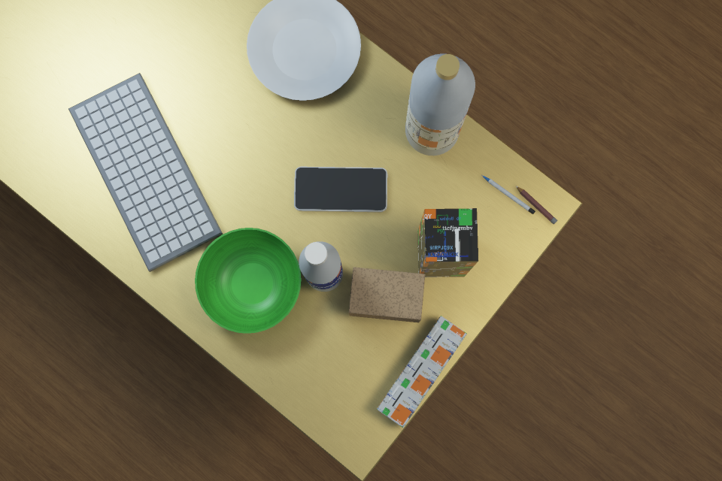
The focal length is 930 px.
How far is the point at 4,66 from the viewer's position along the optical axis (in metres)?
1.536

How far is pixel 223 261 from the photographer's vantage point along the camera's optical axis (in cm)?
147.0

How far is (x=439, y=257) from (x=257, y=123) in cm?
42.1

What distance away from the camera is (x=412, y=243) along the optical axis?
58.46 inches

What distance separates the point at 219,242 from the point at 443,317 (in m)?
0.364

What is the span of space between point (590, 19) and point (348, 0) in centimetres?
60.0

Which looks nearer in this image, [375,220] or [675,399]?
[375,220]

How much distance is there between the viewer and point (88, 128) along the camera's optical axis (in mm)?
1501

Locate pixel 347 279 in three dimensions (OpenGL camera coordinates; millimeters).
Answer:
(-22, -61, -1477)

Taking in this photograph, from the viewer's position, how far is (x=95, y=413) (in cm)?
217.2

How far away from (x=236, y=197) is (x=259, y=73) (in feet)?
0.673

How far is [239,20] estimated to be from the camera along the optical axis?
1544 mm

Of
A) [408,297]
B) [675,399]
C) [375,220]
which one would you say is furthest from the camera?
[675,399]

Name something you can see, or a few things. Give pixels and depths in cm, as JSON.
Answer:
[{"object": "box", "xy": [386, 294], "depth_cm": 140.2}]

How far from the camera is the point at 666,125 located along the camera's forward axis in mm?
2261

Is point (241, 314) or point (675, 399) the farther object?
point (675, 399)

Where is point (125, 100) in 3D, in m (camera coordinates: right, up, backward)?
(-0.382, 0.227, -1.508)

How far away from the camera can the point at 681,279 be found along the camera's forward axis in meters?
2.205
